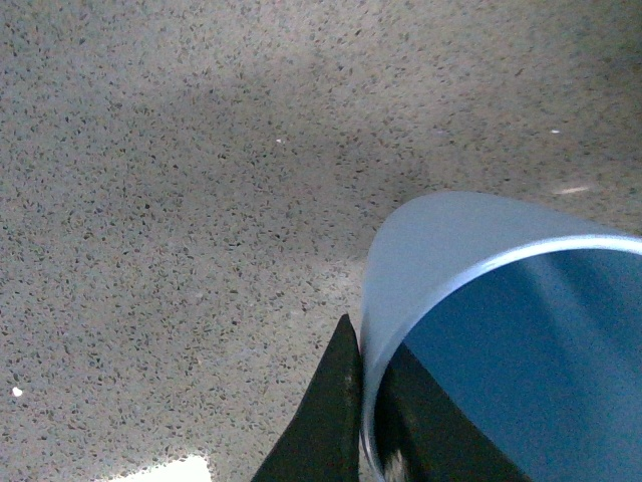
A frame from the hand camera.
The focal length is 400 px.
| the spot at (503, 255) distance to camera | 6.9 cm. |
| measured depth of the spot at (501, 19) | 21.8 cm. |
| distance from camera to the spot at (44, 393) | 20.8 cm. |
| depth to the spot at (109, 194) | 21.1 cm. |
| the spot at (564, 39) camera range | 22.0 cm. |
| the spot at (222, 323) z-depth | 21.4 cm. |
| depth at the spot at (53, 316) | 20.9 cm. |
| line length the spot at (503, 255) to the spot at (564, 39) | 21.7 cm. |
